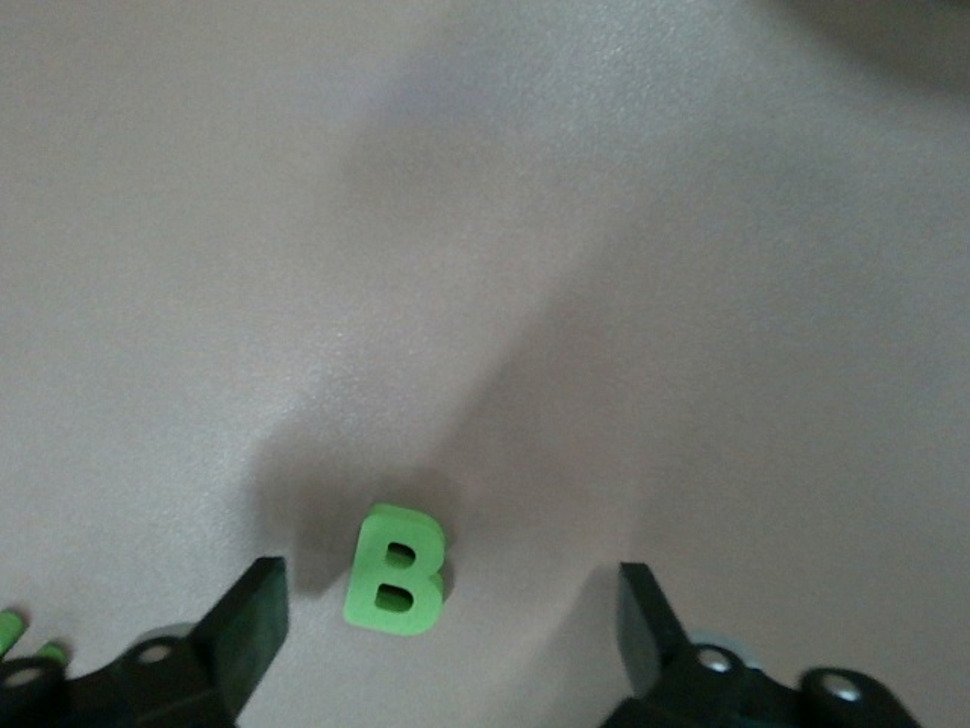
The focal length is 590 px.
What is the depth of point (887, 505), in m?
0.157
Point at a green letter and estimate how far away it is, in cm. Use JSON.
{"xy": [396, 595], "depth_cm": 15.6}
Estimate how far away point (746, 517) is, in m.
0.157
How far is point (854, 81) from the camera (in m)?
0.143
